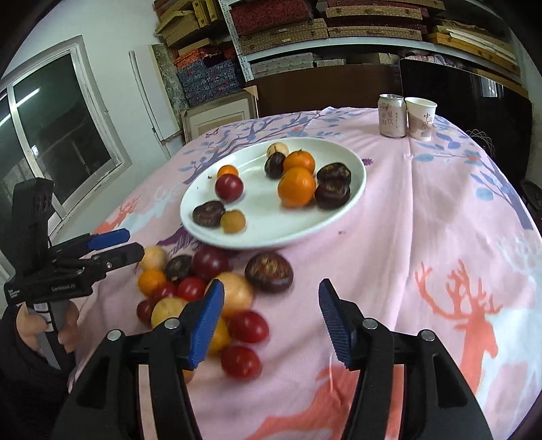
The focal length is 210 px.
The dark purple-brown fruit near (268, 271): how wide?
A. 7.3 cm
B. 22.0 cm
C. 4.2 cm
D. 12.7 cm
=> C. 4.2 cm
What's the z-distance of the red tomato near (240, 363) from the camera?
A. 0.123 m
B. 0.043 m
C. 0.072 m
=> A. 0.123 m
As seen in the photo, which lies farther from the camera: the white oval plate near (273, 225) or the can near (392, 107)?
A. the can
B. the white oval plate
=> A. the can
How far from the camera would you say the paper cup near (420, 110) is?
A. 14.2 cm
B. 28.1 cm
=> B. 28.1 cm
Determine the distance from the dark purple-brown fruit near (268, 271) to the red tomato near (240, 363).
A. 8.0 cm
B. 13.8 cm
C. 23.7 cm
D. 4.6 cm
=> A. 8.0 cm
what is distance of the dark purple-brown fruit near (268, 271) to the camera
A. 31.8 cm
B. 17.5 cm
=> B. 17.5 cm
